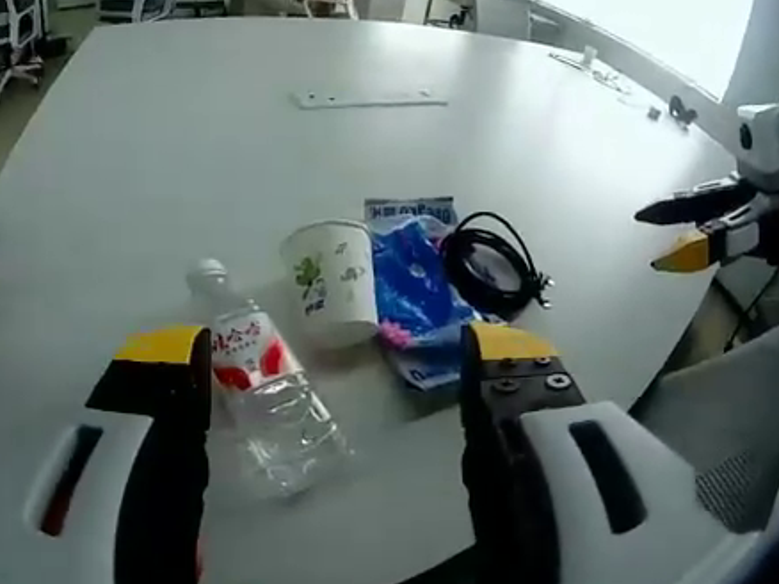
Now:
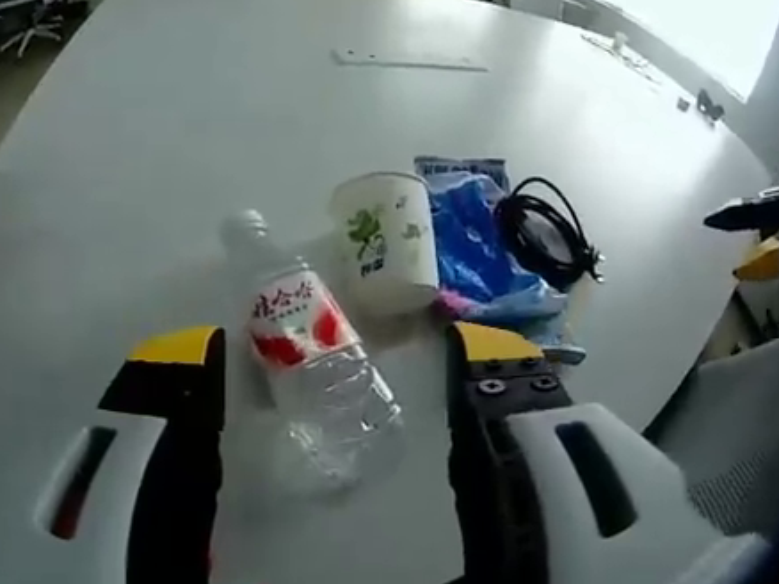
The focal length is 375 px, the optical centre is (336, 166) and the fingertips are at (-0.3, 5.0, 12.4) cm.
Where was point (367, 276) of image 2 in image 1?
[310, 315]
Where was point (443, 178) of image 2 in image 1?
[388, 221]
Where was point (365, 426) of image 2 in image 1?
[304, 442]
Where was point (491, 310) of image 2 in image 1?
[427, 341]
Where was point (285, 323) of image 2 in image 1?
[237, 355]
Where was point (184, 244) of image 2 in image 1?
[154, 287]
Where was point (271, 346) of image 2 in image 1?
[226, 374]
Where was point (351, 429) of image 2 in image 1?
[296, 445]
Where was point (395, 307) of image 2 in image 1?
[337, 340]
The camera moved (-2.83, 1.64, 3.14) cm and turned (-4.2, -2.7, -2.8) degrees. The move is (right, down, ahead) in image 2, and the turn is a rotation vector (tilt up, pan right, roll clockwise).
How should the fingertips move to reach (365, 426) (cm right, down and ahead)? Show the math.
Match in image 1: (304, 442)
Lens distortion: too large to triangulate
Depth by eye ~ 13.9 cm
Right of the camera ~ 1.3 cm
Down from the camera ~ 11.7 cm
Offset = (right, down, depth) - fingertips = (1.3, 11.7, 13.9) - (-0.3, 5.0, 12.4) = (1.6, 6.7, 1.5) cm
If I closed now, would that point be between the fingertips? no
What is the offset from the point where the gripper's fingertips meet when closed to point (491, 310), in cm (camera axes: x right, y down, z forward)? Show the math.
Match in image 1: (427, 341)
Lens distortion: too large to triangulate
Depth by eye ~ 21.1 cm
Right of the camera ~ 9.8 cm
Down from the camera ~ 9.2 cm
Offset = (right, down, depth) - fingertips = (9.8, 9.2, 21.1) - (-0.3, 5.0, 12.4) = (10.1, 4.2, 8.7) cm
If I closed now, would that point be between the fingertips? no
